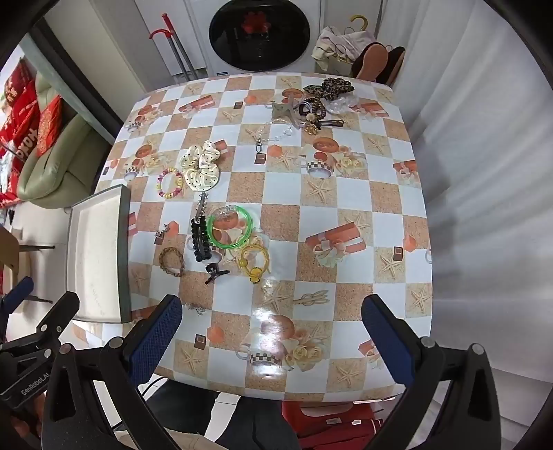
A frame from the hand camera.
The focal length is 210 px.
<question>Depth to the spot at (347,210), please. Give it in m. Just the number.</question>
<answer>0.363</answer>
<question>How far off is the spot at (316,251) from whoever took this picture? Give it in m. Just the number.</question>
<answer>0.350</answer>
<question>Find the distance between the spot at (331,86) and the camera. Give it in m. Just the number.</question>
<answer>0.397</answer>
